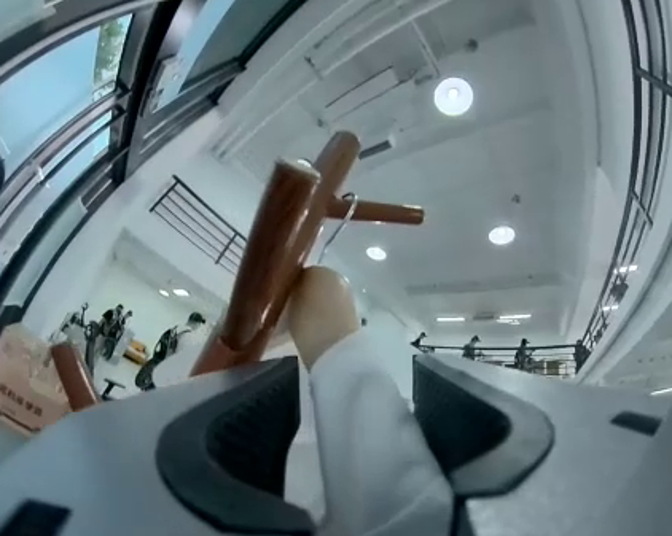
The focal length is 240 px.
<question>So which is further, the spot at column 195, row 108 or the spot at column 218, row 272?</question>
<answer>spot at column 218, row 272</answer>
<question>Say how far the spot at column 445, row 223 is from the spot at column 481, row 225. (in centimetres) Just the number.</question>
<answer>87</answer>
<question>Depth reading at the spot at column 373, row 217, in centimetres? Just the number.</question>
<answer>20</answer>
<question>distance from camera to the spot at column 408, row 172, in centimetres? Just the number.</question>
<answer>458</answer>
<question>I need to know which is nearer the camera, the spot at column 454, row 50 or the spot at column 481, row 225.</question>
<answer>spot at column 454, row 50</answer>
